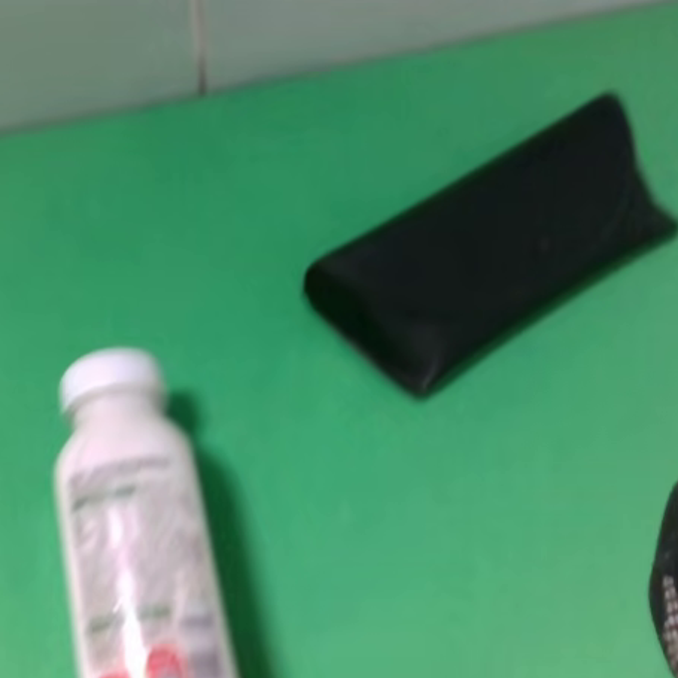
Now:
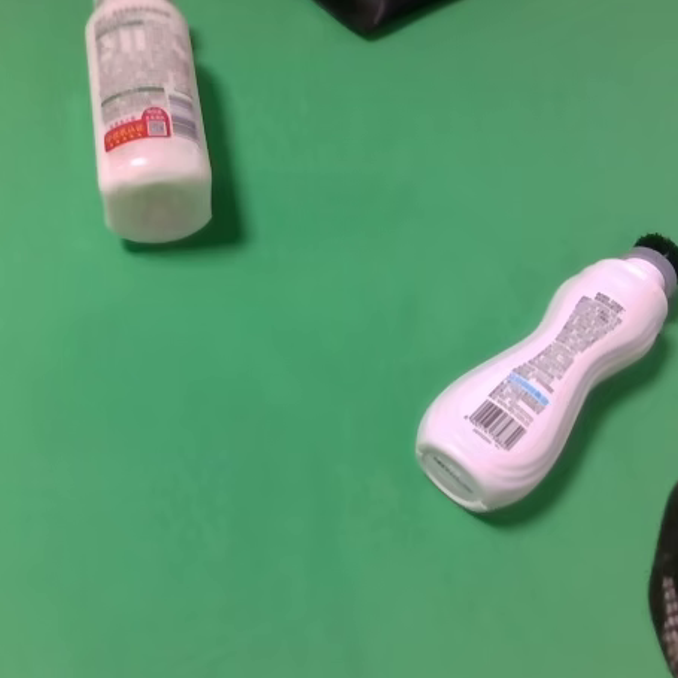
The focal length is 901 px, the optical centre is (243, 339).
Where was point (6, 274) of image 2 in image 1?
out of view
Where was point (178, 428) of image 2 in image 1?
out of view
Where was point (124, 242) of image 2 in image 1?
out of view
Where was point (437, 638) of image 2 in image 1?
out of view
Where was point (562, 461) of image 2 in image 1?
out of view
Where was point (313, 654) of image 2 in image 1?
out of view
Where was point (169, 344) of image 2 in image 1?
out of view
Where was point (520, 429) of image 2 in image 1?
out of view
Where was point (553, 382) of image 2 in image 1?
out of view
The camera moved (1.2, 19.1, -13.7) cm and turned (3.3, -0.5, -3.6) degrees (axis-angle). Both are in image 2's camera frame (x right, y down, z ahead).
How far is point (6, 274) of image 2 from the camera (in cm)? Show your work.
Match in image 1: out of view, so can't triangulate
Depth by eye ≈ 41.0 cm
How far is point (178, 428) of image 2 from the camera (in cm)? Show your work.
Match in image 1: out of view, so can't triangulate
Depth by eye ≈ 37.4 cm
